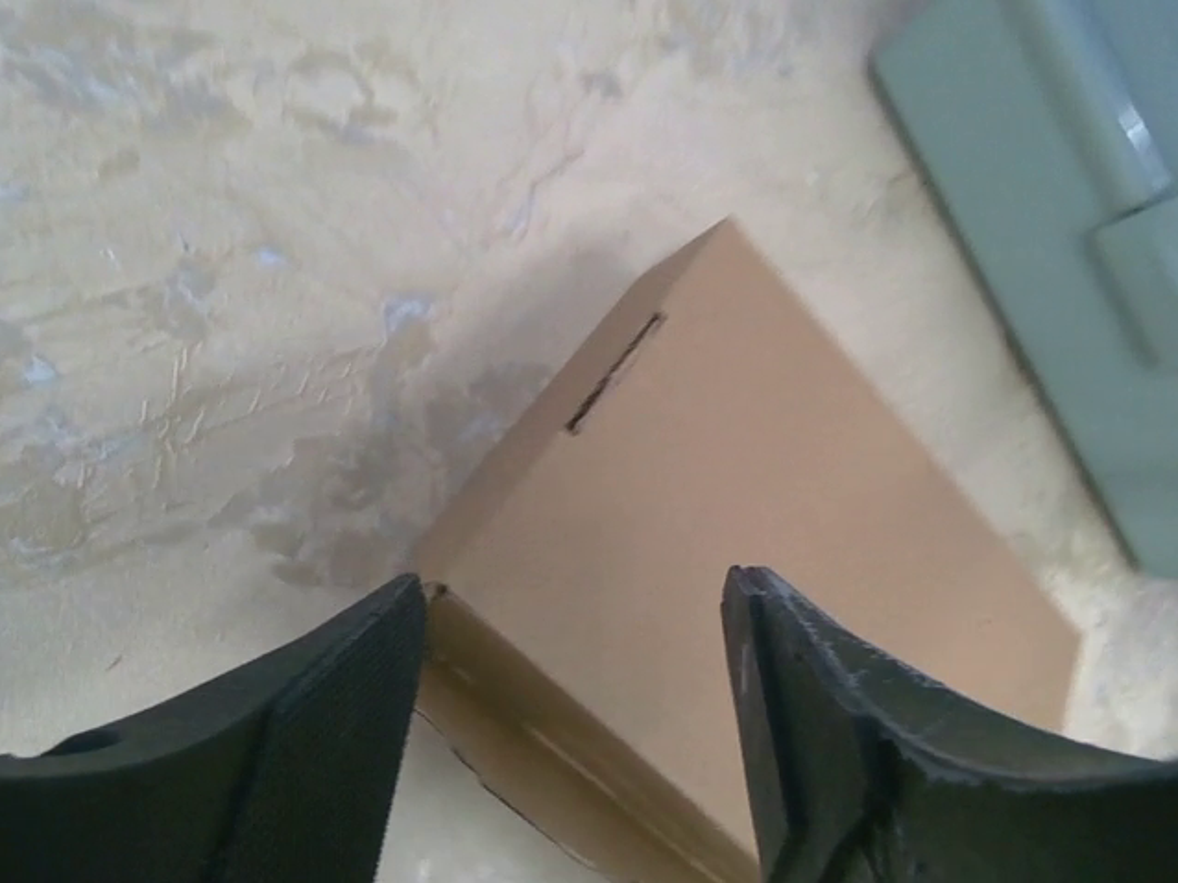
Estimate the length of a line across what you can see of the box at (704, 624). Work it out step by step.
True span ≈ 21.1 cm
Opposite edges: (504, 795), (918, 444)
Span in the image = √((918 − 504)² + (795 − 444)²) = 543 px
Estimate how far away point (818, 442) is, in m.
0.30
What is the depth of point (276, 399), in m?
0.25
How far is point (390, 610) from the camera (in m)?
0.12
